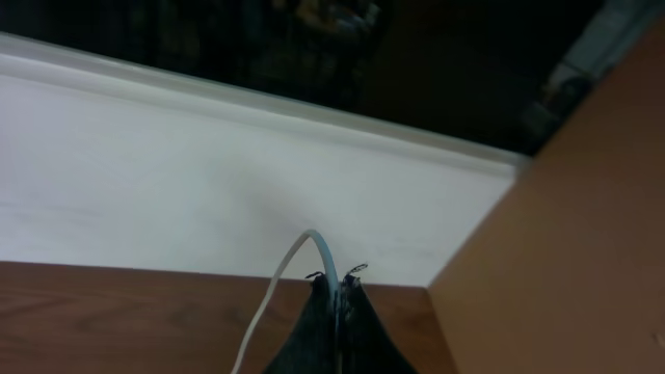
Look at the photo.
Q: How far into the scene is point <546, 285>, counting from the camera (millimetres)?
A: 537 millimetres from the camera.
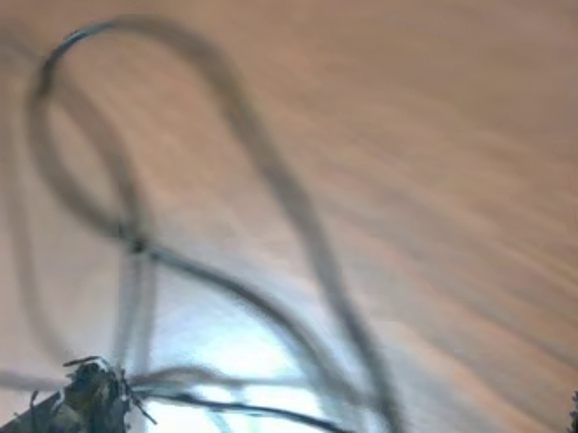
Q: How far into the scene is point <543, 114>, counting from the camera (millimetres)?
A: 269 millimetres from the camera.
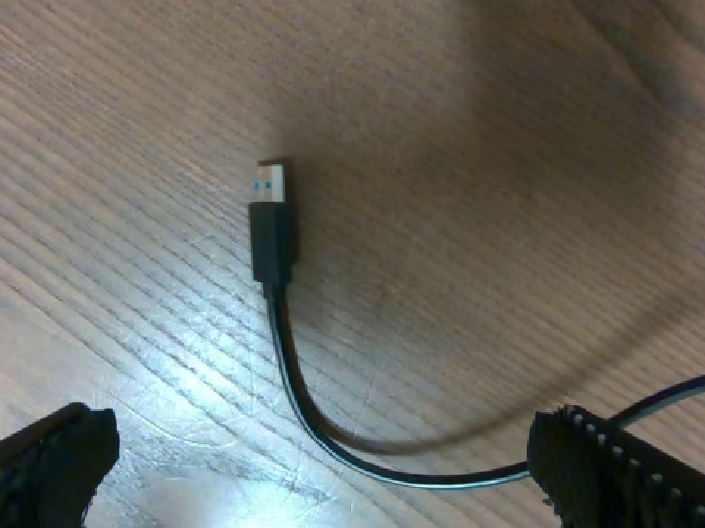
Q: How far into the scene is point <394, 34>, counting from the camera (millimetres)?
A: 162 millimetres from the camera.
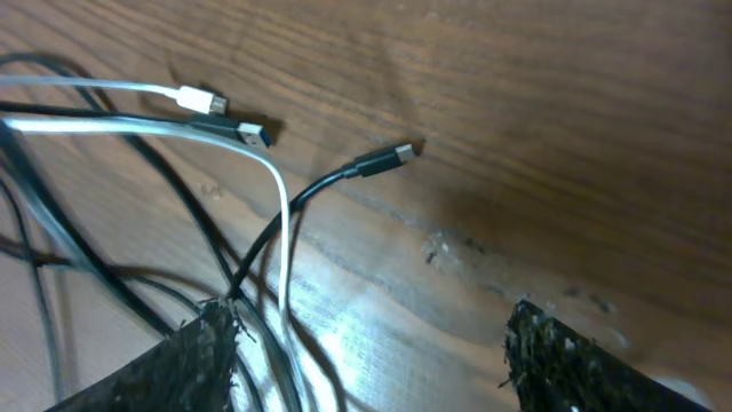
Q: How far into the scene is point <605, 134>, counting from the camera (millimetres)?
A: 141 millimetres from the camera.
